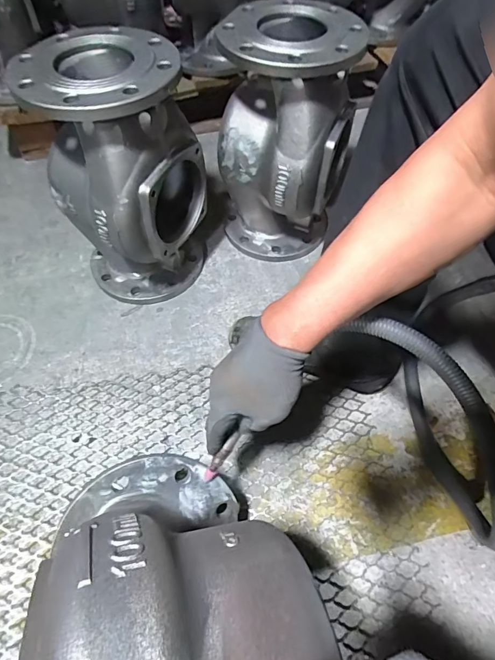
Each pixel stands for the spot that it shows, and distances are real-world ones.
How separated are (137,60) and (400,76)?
0.321 m

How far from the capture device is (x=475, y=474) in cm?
60.2

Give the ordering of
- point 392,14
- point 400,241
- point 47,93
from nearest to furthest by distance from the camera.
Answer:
point 400,241 < point 47,93 < point 392,14

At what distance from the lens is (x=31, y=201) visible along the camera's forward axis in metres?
0.904

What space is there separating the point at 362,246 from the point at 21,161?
97.7 cm

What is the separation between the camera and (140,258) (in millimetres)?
638

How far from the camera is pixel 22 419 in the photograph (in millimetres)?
614

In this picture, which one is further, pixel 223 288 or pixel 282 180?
pixel 223 288

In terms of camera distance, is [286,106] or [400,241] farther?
[286,106]

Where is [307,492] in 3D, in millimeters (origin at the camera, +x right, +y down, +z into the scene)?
(85, 229, 581)

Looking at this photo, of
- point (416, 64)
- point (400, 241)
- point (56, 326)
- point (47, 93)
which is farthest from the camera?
point (56, 326)

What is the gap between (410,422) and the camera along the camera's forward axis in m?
0.637

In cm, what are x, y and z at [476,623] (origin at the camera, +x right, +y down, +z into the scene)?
(28.0, 35.8, 50.6)

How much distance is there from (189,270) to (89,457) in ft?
1.243

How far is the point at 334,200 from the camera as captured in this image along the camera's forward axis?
0.928 m

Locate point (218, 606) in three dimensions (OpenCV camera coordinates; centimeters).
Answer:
(-1.9, 17.8, 26.5)

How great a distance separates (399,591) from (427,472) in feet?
0.535

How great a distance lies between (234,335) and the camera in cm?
67.5

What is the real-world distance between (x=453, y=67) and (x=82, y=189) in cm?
48.7

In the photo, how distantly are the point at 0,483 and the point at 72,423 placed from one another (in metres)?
0.118

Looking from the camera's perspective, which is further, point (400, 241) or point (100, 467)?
point (100, 467)

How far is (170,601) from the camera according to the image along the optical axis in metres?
0.246

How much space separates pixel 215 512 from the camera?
1.606 ft
